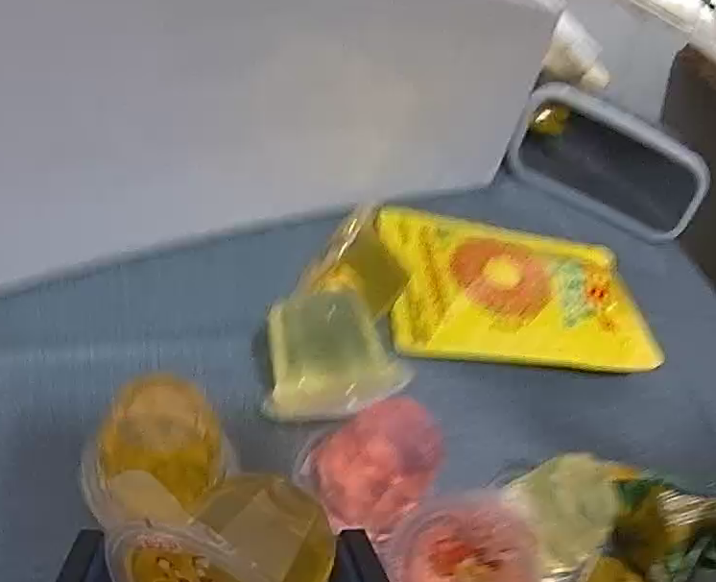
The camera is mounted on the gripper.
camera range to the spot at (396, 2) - 21 centimetres
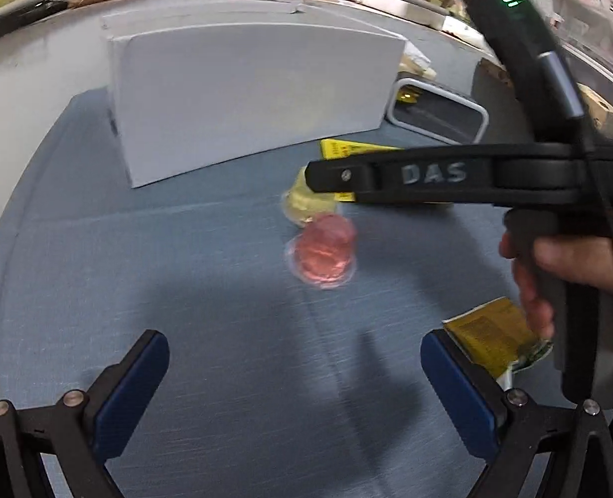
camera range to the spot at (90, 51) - 34 centimetres
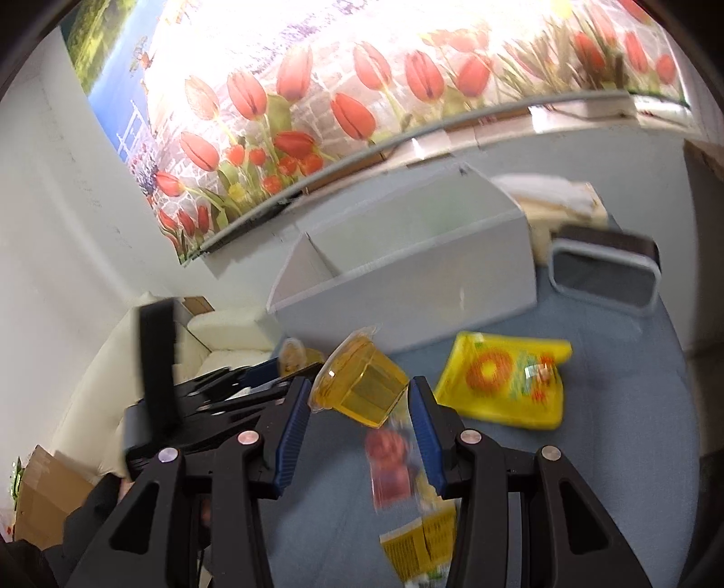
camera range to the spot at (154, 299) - 107 centimetres
